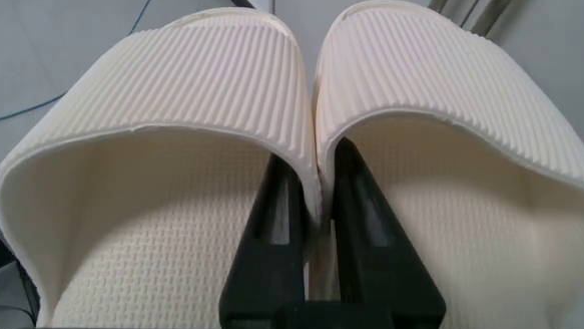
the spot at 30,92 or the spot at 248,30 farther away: the spot at 30,92
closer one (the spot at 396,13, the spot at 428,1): the spot at 396,13
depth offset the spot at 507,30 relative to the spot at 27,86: -33.3 in
